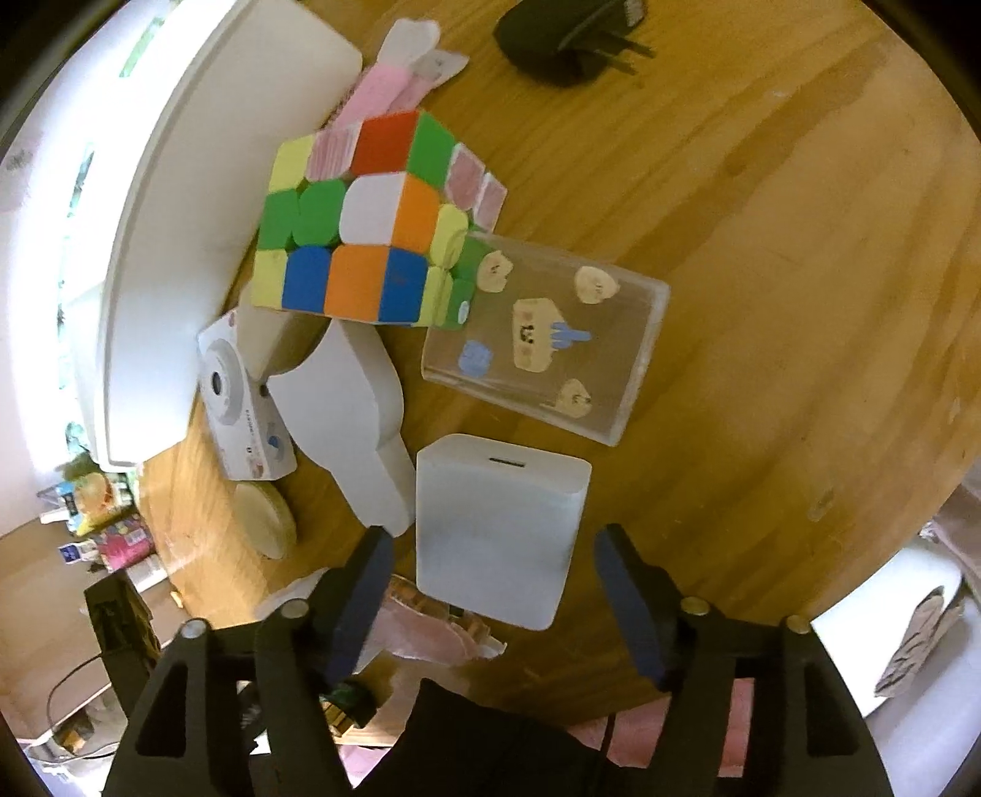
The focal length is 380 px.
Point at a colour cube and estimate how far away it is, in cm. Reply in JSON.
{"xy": [332, 253], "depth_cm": 7.9}
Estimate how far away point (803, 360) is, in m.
0.093
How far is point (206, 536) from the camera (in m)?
0.260
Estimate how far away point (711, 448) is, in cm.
11.1
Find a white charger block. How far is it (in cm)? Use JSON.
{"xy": [498, 510], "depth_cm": 10.7}
